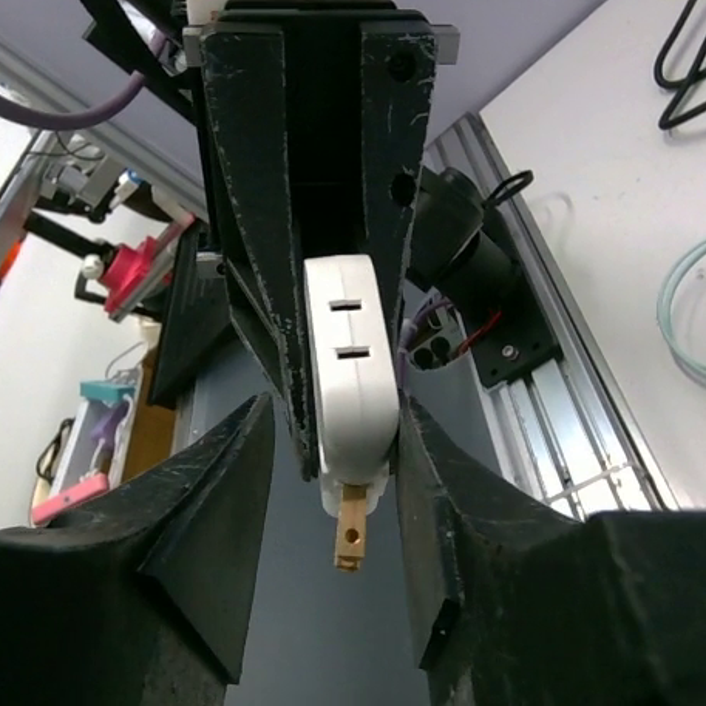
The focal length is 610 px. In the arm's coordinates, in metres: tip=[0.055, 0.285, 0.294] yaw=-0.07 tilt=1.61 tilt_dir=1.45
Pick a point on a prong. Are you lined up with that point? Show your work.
Prong: at (349, 539)
Going straight down, the gripper lands at: (331, 407)
Gap right in the picture ≈ -0.012 m (measured in the arm's xy plane; from this camera angle, the point appears right of the landing spot)
Gap up in the picture ≈ -0.024 m
Picture right, in the arm's axes = (cos(yaw), sin(yaw)) = (cos(-0.07), sin(-0.07)) = (0.998, -0.070)
Picture up, in the arm's axes = (-sin(yaw), cos(yaw)) = (0.070, 0.998)
Move = gap right · picture right + gap up · picture up = -0.012 · (0.998, -0.070) + (-0.024) · (0.070, 0.998) = (-0.014, -0.023) m
Target = tip + move = (0.055, 0.285) + (-0.014, -0.023) = (0.041, 0.262) m
Distance to move = √((-0.014)² + (-0.023)²) = 0.027 m
Lined up (within 0.02 m)? 0.027 ≥ 0.02, so no
